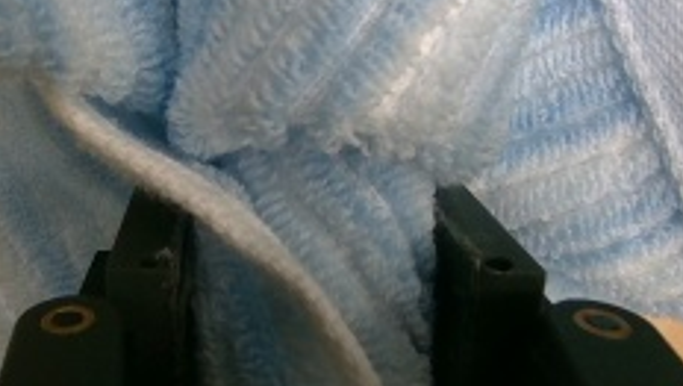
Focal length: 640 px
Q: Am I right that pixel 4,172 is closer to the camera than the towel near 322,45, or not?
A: No
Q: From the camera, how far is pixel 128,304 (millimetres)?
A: About 71 mm from the camera.
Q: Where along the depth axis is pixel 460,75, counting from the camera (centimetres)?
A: It's about 8.4 cm away.
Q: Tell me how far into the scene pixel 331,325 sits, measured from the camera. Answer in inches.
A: The depth is 3.0 in.
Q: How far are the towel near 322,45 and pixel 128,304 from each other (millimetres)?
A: They're about 38 mm apart.
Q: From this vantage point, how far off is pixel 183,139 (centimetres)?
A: Pixel 183,139 sits about 8.2 cm away.
